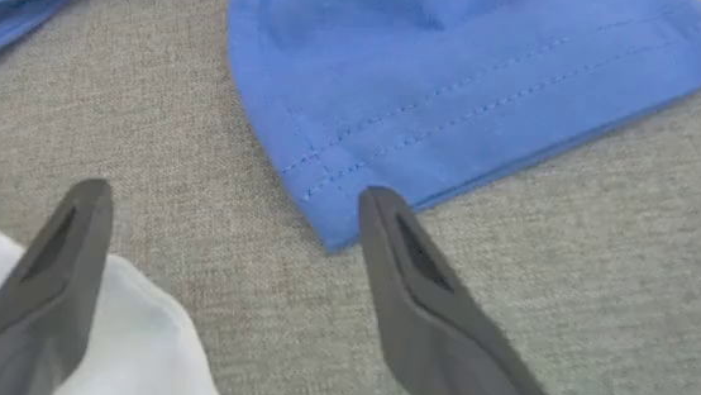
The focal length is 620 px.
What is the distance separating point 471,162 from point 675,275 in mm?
39

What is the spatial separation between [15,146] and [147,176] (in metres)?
0.039

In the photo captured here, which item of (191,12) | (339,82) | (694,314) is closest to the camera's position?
(694,314)

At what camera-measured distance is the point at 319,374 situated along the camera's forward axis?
4.50 inches

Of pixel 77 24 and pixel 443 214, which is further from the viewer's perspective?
pixel 77 24

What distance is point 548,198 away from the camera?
132mm

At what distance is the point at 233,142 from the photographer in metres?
0.139

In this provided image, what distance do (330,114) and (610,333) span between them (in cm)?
6.4

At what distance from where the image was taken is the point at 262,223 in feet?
0.422

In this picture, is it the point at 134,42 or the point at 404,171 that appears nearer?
the point at 404,171

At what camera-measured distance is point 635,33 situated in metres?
0.145

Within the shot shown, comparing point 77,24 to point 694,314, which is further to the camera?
point 77,24

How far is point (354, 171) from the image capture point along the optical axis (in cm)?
13.1

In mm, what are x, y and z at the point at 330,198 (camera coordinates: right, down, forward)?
(-4, 0, 127)

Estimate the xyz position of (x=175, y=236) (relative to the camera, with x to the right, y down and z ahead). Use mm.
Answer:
(-36, 8, 127)

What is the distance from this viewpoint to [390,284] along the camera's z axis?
0.269 ft

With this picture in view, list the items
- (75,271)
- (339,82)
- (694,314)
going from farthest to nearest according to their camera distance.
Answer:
1. (339,82)
2. (694,314)
3. (75,271)

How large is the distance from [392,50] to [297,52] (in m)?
0.022

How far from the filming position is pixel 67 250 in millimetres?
81

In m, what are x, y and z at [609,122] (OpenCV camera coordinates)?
(0.051, -0.016, 0.139)

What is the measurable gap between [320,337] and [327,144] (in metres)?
0.039

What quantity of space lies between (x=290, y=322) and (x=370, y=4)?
0.250 ft

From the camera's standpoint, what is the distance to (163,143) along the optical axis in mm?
139
